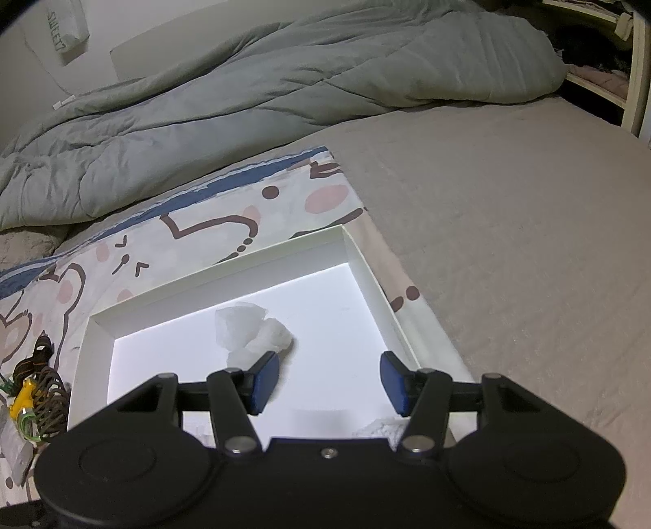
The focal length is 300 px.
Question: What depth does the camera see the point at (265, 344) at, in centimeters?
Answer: 24.8 centimeters

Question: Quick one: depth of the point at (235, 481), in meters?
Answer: 0.045 meters

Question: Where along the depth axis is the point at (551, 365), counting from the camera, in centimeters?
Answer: 22.1 centimeters

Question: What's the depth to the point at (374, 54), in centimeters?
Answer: 55.0 centimeters

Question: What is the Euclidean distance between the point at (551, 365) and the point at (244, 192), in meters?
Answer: 0.456 meters

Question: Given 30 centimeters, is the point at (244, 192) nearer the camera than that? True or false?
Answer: False

